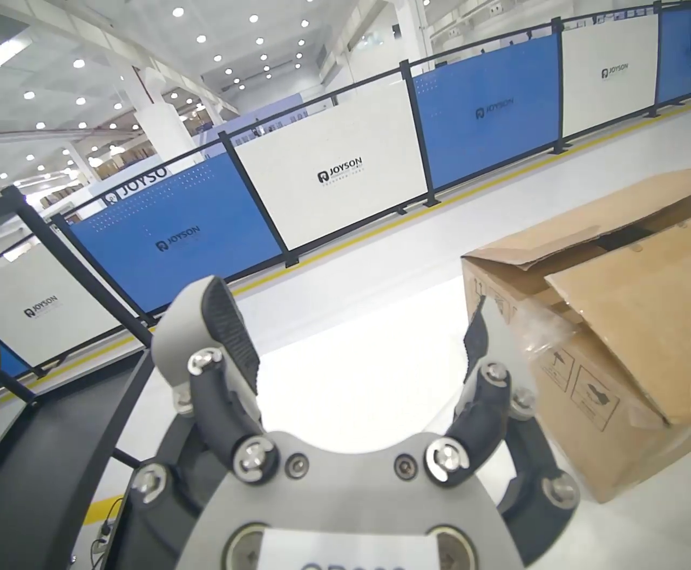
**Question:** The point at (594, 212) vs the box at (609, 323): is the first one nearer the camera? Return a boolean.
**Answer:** false

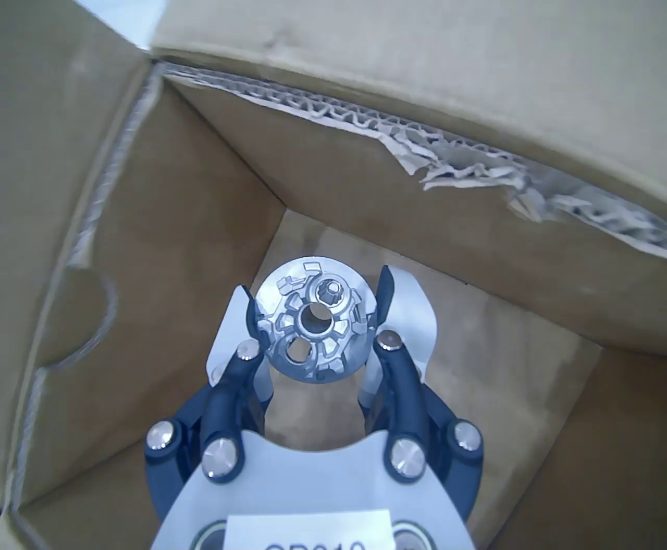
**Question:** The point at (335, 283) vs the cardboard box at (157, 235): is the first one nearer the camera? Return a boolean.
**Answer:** true

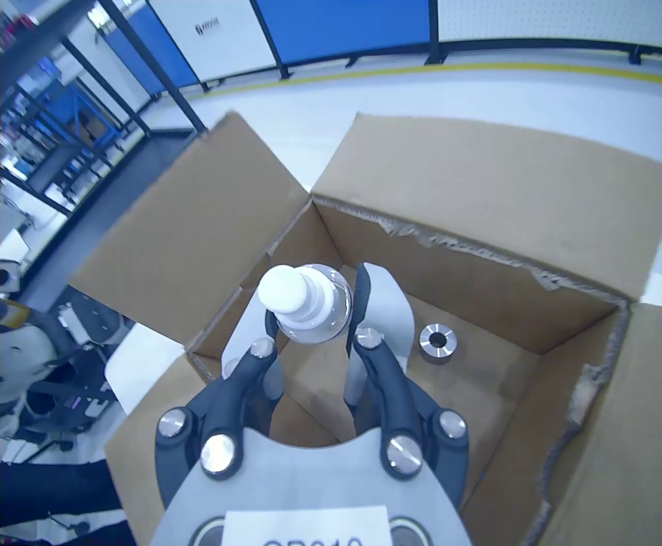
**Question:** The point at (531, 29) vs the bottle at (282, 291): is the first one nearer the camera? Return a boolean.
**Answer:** false

